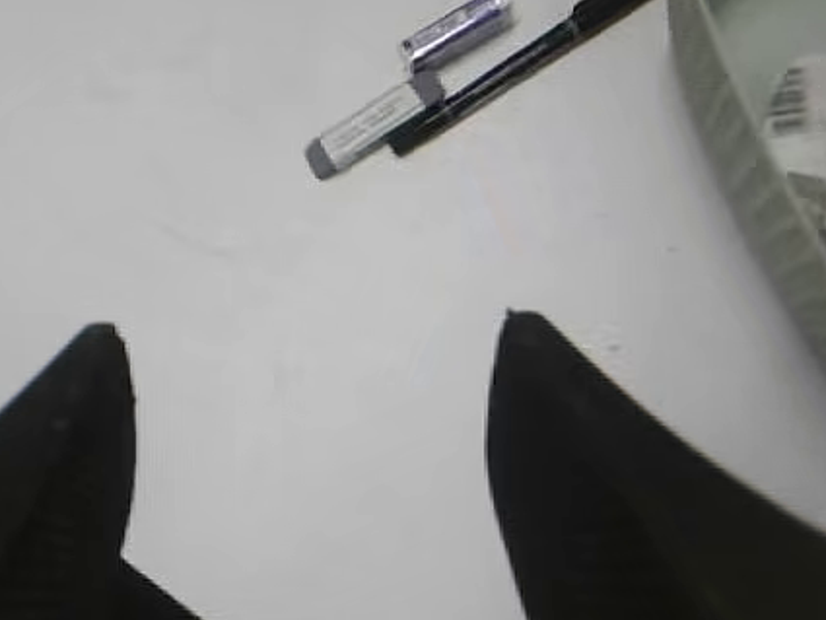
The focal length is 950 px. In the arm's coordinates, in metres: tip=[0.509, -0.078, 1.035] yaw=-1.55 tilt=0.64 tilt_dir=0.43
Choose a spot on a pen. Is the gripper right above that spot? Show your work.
Pen: at (533, 55)
Going straight down, the gripper lands at: (496, 360)
Error right in the picture ≈ 0.019 m
Error up in the picture ≈ 0.121 m
Picture right, in the arm's axes = (cos(yaw), sin(yaw)) = (cos(-1.55), sin(-1.55)) = (0.021, -1.000)
Picture up, in the arm's axes = (-sin(yaw), cos(yaw)) = (1.000, 0.021)
Move = error right × picture right + error up × picture up = 0.019 × (0.021, -1.000) + 0.121 × (1.000, 0.021) = (0.121, -0.016) m
Target = tip + move = (0.509, -0.078) + (0.121, -0.016) = (0.630, -0.094) m
Length of the move = √(0.121² + (-0.016)²) = 0.122 m
Lined up (within 0.02 m)? 0.122 ≥ 0.02, so no
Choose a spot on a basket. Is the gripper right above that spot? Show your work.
Basket: at (788, 232)
Going straight down, the gripper lands at: (496, 360)
Error right in the picture ≈ 0.095 m
Error up in the picture ≈ 0.040 m
Picture right, in the arm's axes = (cos(yaw), sin(yaw)) = (cos(-1.55), sin(-1.55)) = (0.021, -1.000)
Picture up, in the arm's axes = (-sin(yaw), cos(yaw)) = (1.000, 0.021)
Move = error right × picture right + error up × picture up = 0.095 × (0.021, -1.000) + 0.040 × (1.000, 0.021) = (0.042, -0.094) m
Target = tip + move = (0.509, -0.078) + (0.042, -0.094) = (0.551, -0.172) m
Length of the move = √(0.042² + (-0.094)²) = 0.103 m
Lined up (within 0.02 m)? 0.103 ≥ 0.02, so no
